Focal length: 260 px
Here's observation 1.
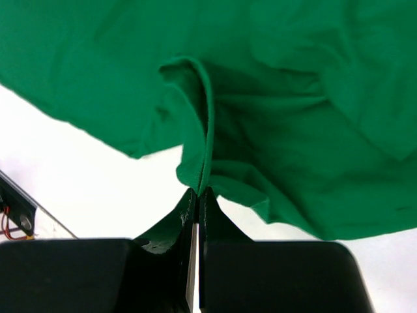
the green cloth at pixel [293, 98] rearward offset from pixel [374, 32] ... 33 millimetres
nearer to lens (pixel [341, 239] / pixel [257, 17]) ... pixel [257, 17]
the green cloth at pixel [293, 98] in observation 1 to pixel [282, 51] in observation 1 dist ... 37 millimetres
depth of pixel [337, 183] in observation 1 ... 197 millimetres
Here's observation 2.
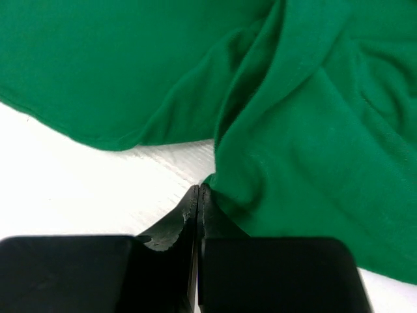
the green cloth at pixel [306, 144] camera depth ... 124 millimetres
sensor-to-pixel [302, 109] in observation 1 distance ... 190 millimetres
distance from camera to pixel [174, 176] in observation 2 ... 150 millimetres
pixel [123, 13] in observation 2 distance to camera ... 152 millimetres
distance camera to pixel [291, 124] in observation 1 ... 198 millimetres
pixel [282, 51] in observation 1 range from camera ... 165 millimetres
